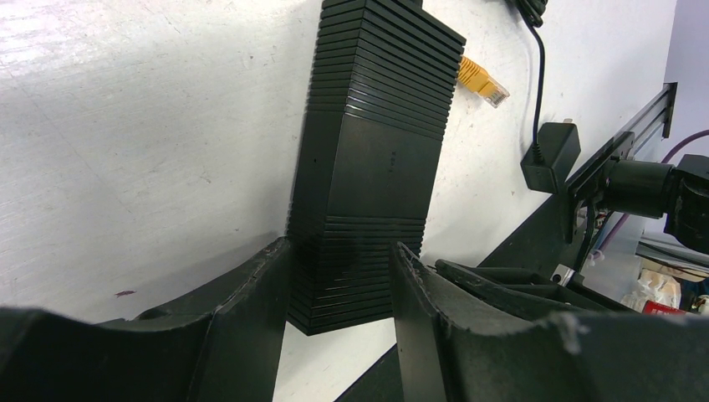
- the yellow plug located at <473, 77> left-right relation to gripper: right
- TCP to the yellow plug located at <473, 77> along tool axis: 10.8 cm
